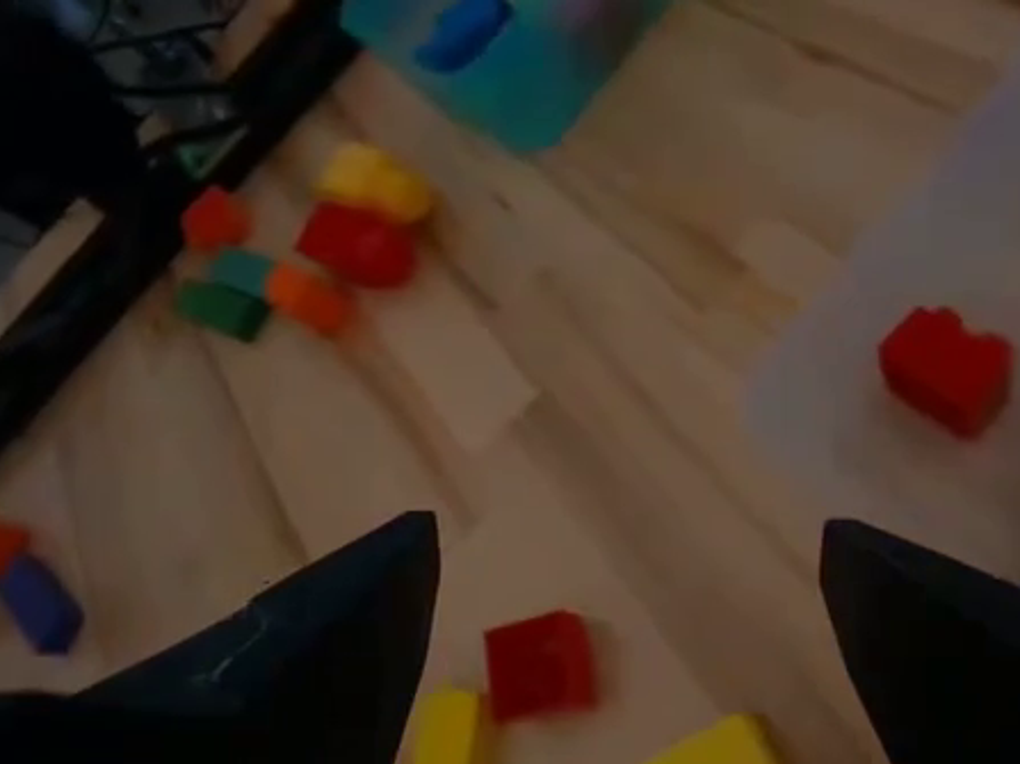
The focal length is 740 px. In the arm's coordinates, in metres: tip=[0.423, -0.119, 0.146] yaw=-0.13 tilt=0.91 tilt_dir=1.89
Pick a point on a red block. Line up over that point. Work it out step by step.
Red block: at (943, 363)
Spot straight below the gripper: (844, 650)
Error right in the image ≈ 0.045 m
Error up in the image ≈ 0.072 m
Image right, in the arm's axes = (cos(yaw), sin(yaw)) = (cos(-0.13), sin(-0.13)) = (0.992, -0.130)
Image up, in the arm's axes = (-sin(yaw), cos(yaw)) = (0.130, 0.992)
Move = error right × image right + error up × image up = 0.045 × (0.992, -0.130) + 0.072 × (0.130, 0.992) = (0.054, 0.066) m
New position = tip + move = (0.423, -0.119) + (0.054, 0.066) = (0.477, -0.053) m
Length of the move = √(0.054² + 0.066²) = 0.085 m
Already lined up (within 0.02 m)? 0.085 ≥ 0.02, so no
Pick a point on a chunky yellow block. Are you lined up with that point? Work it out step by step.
Chunky yellow block: at (366, 181)
Spot straight below the gripper: (844, 650)
Error right in the image ≈ -0.192 m
Error up in the image ≈ 0.238 m
Image right, in the arm's axes = (cos(yaw), sin(yaw)) = (cos(-0.13), sin(-0.13)) = (0.992, -0.130)
Image up, in the arm's axes = (-sin(yaw), cos(yaw)) = (0.130, 0.992)
Move = error right × image right + error up × image up = -0.192 × (0.992, -0.130) + 0.238 × (0.130, 0.992) = (-0.160, 0.261) m
New position = tip + move = (0.423, -0.119) + (-0.160, 0.261) = (0.263, 0.142) m
Length of the move = √((-0.160)² + 0.261²) = 0.306 m
Lined up (within 0.02 m)? 0.306 ≥ 0.02, so no
